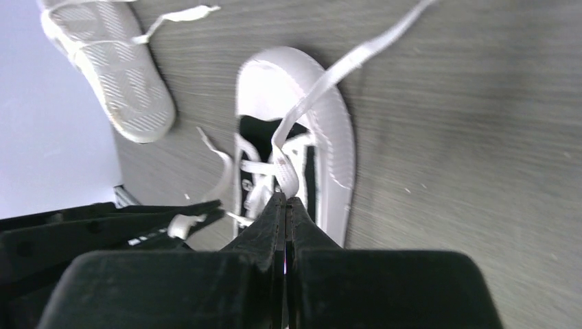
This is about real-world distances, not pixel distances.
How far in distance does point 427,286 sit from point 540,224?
162 millimetres

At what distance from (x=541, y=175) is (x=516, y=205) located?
0.065 ft

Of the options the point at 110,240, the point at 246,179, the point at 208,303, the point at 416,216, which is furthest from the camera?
the point at 246,179

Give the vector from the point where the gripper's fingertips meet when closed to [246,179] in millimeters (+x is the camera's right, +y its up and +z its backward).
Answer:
(-33, 6, -81)

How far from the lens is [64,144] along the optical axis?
0.645 metres

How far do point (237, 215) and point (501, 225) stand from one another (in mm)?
177

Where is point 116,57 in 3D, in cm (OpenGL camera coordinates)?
(-22.2, 13.7, -37.1)

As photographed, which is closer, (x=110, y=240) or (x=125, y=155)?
(x=110, y=240)

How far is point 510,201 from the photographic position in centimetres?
15.5

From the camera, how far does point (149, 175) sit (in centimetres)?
54.2

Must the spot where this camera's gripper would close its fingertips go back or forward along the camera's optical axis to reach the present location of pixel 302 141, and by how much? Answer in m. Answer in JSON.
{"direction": "forward", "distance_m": 0.045}

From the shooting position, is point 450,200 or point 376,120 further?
point 376,120

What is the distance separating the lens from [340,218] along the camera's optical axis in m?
0.221

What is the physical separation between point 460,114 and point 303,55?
0.104 meters

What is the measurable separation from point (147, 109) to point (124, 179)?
37.4cm

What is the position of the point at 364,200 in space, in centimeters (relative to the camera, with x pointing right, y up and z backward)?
(5.3, -2.6, -22.1)

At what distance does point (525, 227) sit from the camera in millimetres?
153

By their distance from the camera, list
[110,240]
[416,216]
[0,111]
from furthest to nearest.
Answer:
[0,111], [416,216], [110,240]

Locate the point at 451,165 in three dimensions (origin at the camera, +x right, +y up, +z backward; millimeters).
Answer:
(92, 0, -171)

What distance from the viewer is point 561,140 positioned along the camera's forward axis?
135mm

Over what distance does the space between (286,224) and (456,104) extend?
12.2cm

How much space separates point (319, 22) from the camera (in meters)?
0.207

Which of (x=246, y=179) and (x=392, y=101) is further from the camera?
(x=246, y=179)

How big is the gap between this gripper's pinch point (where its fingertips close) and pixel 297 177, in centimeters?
5.2

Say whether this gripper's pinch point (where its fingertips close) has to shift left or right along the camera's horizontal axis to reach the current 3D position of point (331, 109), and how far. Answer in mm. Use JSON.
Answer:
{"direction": "right", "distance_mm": 28}

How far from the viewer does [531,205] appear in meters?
0.149

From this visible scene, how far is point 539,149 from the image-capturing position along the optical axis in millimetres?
141
